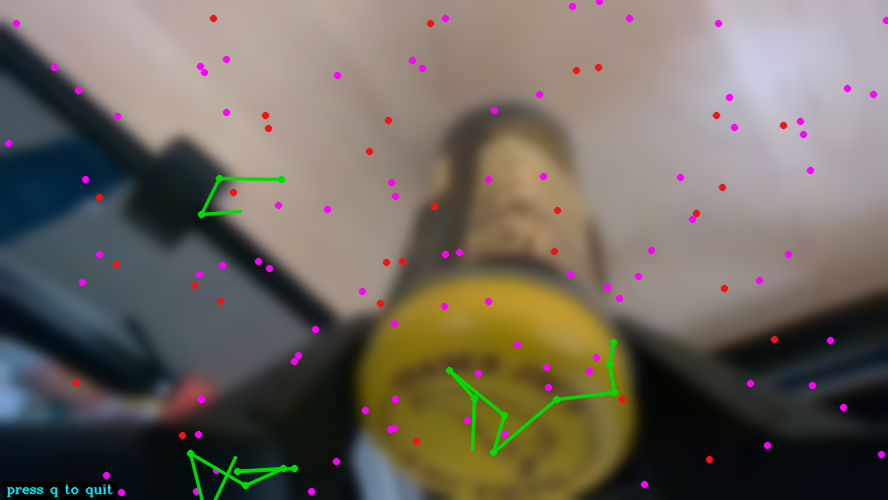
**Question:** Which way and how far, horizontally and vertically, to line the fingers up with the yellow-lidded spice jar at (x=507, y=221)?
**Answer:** 0.1 cm right; 3.1 cm up

